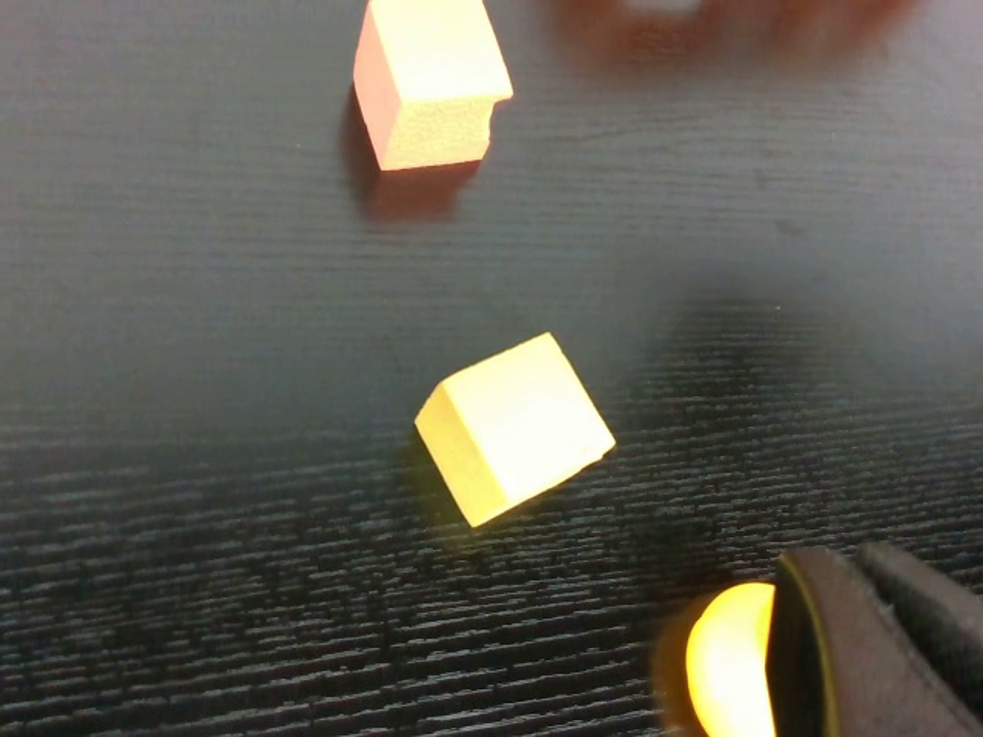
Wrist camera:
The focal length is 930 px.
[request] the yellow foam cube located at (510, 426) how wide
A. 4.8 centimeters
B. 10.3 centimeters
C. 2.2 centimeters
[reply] A.
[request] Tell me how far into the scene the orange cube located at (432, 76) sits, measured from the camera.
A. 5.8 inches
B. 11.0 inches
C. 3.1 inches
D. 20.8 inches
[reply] B.
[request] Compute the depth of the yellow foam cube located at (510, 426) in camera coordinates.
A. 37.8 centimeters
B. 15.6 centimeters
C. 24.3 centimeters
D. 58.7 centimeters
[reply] C.
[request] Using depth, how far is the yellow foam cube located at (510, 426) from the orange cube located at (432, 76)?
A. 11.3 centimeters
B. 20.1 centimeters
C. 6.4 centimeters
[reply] A.
